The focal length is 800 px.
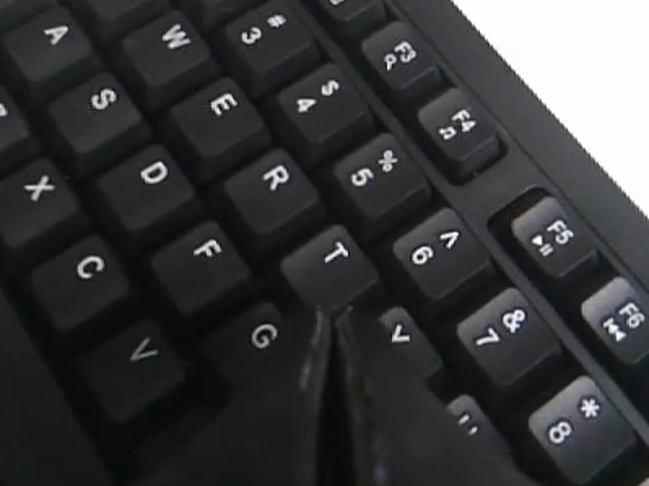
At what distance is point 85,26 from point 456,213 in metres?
0.085

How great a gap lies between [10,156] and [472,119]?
0.090 m

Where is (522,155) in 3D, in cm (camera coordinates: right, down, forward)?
(3.9, -1.7, 15.9)

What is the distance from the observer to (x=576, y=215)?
0.152 meters

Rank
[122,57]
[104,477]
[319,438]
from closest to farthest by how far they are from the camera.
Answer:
[319,438], [104,477], [122,57]

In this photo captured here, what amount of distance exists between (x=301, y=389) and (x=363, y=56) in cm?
8.8

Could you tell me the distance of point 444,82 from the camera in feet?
0.529

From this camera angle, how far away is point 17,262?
0.147 m

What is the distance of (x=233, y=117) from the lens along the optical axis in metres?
0.155

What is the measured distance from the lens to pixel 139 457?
0.137 meters

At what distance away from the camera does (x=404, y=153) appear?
154mm

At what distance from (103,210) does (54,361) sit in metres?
0.028

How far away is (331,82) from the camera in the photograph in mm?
158

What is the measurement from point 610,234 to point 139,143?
0.092 meters

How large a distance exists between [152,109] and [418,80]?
0.053 meters

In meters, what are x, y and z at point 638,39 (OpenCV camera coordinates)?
(0.076, -0.049, 0.192)

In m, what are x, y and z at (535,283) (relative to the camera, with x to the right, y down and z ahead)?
(0.039, 0.007, 0.150)

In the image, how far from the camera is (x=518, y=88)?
0.163 meters

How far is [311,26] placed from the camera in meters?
0.165

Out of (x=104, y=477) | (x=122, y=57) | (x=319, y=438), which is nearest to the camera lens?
(x=319, y=438)

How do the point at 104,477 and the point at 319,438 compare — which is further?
the point at 104,477

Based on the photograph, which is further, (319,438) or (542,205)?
(542,205)

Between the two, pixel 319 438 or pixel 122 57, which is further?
pixel 122 57
